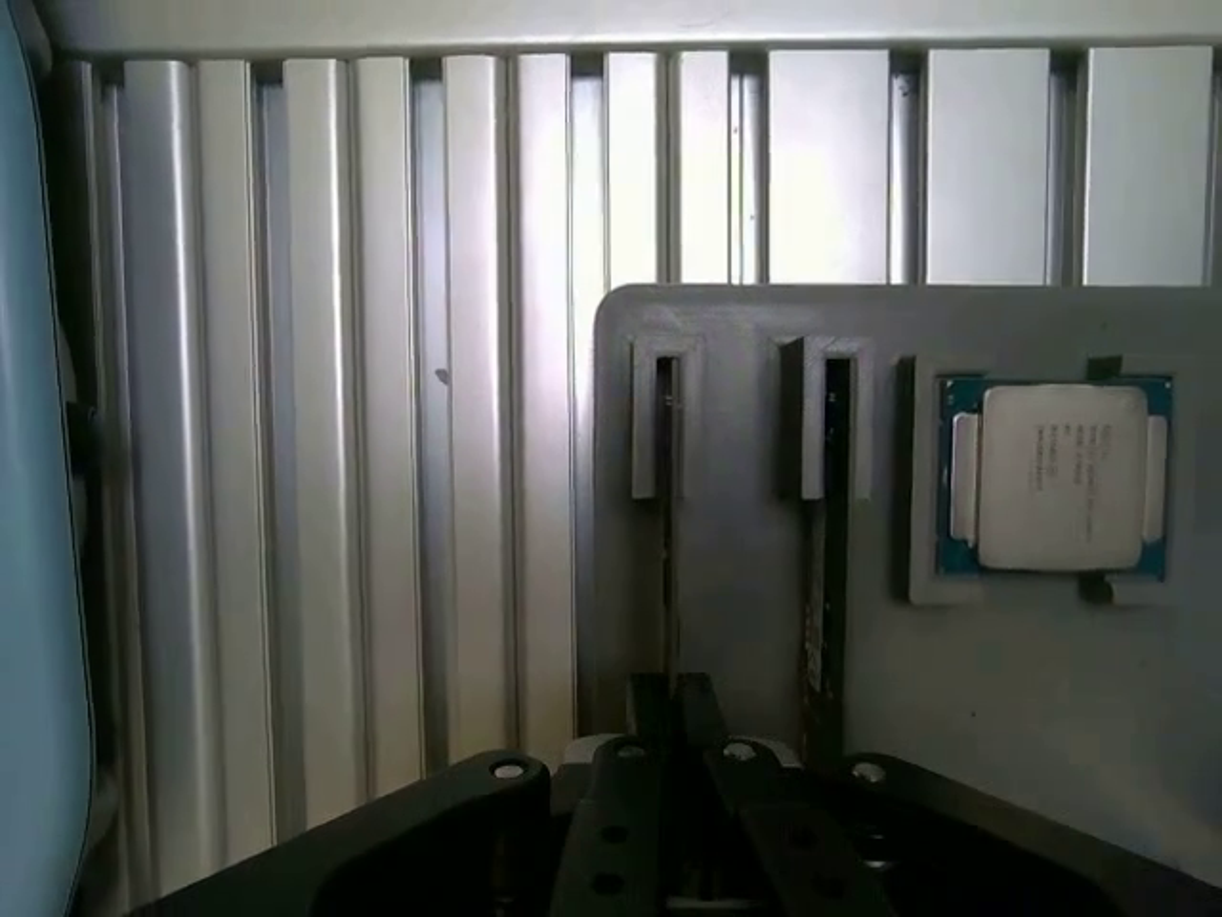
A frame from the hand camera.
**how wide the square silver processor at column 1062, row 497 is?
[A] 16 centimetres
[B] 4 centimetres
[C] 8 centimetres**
[B] 4 centimetres

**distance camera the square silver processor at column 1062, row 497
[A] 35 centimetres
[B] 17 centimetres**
[B] 17 centimetres

